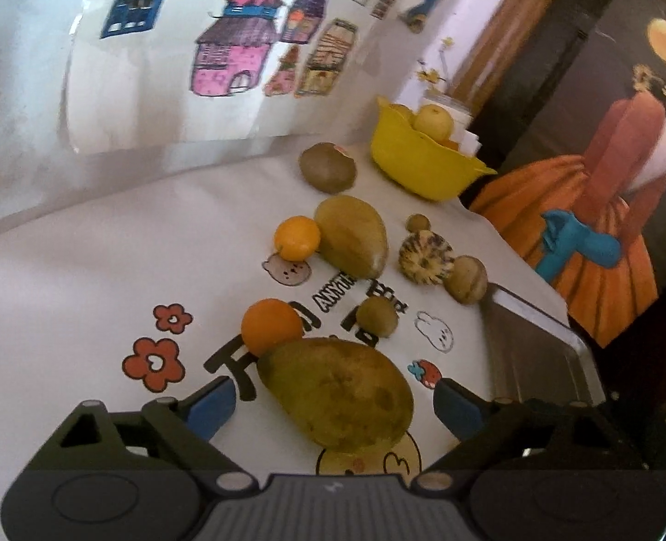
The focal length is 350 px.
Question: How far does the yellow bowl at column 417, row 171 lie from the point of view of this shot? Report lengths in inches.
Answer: 18.5

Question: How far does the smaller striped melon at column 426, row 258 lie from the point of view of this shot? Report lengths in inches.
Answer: 11.7

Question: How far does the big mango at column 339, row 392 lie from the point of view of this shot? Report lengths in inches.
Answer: 5.2

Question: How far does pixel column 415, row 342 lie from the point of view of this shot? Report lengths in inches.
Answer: 10.0

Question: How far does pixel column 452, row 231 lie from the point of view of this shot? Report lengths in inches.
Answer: 19.1

